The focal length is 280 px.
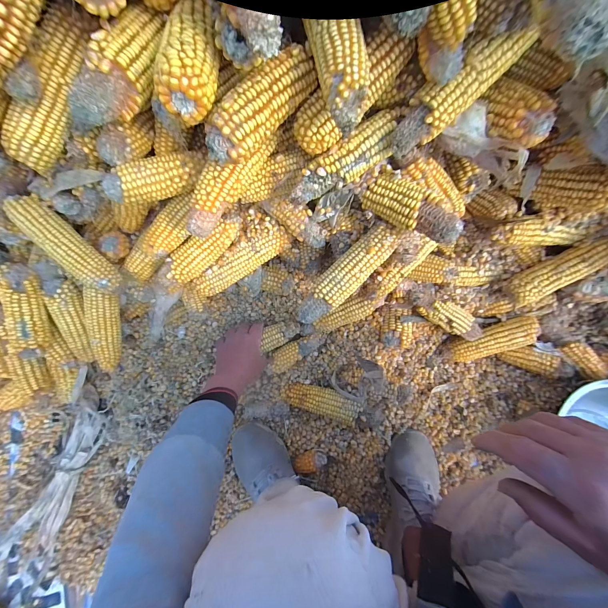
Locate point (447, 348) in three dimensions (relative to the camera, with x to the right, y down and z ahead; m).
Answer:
(0.283, 0.088, 0.547)

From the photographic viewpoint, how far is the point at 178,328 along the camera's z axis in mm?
586

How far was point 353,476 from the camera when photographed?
51.4cm

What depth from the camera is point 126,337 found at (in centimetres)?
56.5

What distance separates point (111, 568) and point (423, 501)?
1.456ft

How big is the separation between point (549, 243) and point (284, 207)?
432 millimetres

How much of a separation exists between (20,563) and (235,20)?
94.6 centimetres

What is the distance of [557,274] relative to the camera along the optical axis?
1.491ft

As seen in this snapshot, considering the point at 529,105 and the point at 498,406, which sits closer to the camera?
the point at 529,105

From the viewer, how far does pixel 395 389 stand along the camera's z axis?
1.596 ft

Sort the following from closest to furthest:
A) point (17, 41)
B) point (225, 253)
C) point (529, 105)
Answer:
point (17, 41) → point (529, 105) → point (225, 253)

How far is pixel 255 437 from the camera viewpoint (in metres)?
0.517

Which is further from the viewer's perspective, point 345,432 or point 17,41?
point 345,432

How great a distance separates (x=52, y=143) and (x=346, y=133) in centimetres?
33.6

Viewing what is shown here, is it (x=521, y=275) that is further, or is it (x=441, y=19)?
(x=521, y=275)

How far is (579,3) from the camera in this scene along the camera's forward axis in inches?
7.27

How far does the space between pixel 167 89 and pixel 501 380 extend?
0.684 meters

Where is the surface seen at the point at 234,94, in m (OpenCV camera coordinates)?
(-0.066, -0.197, 0.260)

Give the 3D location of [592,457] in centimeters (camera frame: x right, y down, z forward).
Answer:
(17.8, 9.5, 17.1)

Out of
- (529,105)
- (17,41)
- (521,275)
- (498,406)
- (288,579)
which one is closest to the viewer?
(288,579)

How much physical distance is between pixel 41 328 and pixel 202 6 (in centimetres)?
49.0

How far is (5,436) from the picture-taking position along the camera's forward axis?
1.892 feet

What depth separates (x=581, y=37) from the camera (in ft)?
0.613
